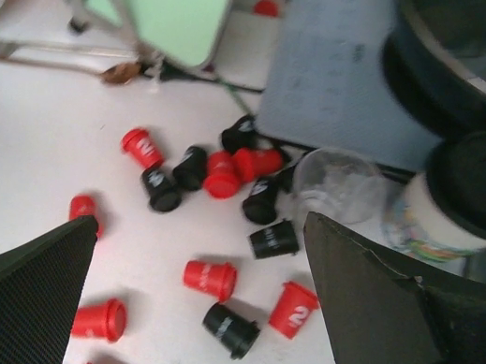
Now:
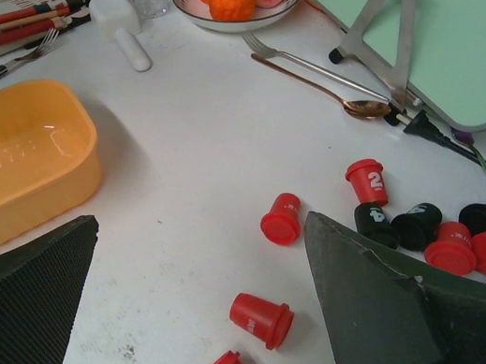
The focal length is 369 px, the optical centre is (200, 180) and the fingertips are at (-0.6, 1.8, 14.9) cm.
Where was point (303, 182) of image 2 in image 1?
[92, 172]
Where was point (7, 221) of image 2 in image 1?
out of view
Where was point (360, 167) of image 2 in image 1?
[130, 139]
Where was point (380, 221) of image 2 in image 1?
[159, 184]
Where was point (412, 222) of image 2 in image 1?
[184, 171]
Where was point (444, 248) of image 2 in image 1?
[213, 181]
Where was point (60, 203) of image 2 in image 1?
out of view
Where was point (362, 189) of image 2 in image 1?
[139, 158]
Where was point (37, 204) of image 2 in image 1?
out of view
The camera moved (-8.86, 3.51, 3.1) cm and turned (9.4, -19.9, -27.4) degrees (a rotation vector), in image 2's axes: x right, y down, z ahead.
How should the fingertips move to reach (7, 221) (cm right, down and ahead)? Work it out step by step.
Same point in image 1: out of view, so can't triangulate
Depth by eye ≈ 33.0 cm
Right of the camera = (x − centre x) × depth / focal length = (7 − 200) × 33.0 / 369 = -17.3 cm
Down from the camera = (y − centre y) × depth / focal length = (221 − 180) × 33.0 / 369 = 3.7 cm
Offset = (right, down, depth) − fingertips = (-17.3, 3.7, 33.0) − (-0.6, 1.8, 14.9) = (-16.7, 1.9, 18.1) cm
Between the fingers? no
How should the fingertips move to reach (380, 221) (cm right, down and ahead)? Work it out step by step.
Same point in image 1: (159, 184)
Lens distortion: small
Without the rotation = (159, 184) rotated by (-9.4, 19.9, 27.4) degrees = (273, 255)
Disparity in x = 273 − 380 = -107 px
Pixels from centre = 273 − 200 = 73 px
Depth = (focal length × move right − pixels from centre × move ahead) / disparity = (369 × (-8.86) − 73 × 3.1) / (-107) = (-3269.34 − 226.3) / (-107) = -3495.64 / (-107) = 32.7 cm
Right of the camera ≈ 16.1 cm
Down from the camera ≈ 3.7 cm
Offset = (right, down, depth) − fingertips = (16.1, 3.7, 32.7) − (-0.6, 1.8, 14.9) = (16.7, 1.9, 17.8) cm
Between the fingers? no
